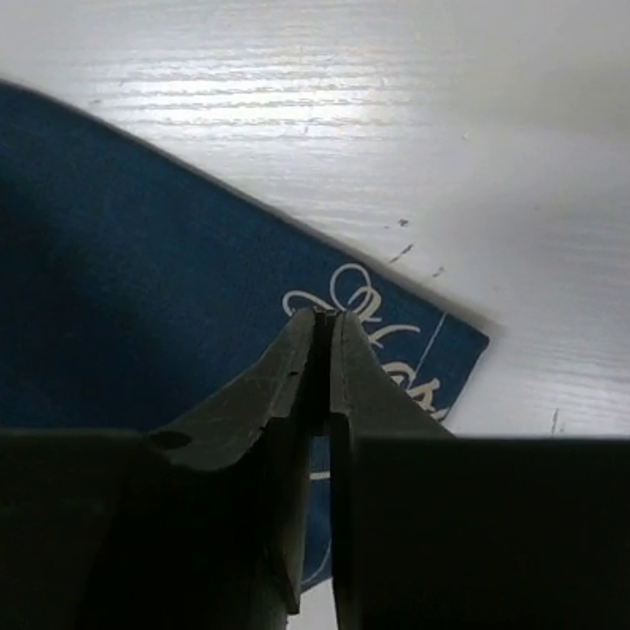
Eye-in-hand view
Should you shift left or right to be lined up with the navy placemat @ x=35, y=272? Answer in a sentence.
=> The navy placemat @ x=35, y=272 lies to the gripper's left.
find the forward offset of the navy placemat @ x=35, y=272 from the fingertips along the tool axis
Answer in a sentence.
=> Moving straight along its axis, the tool tip reaches the level of the navy placemat @ x=35, y=272 after 2.9 in.
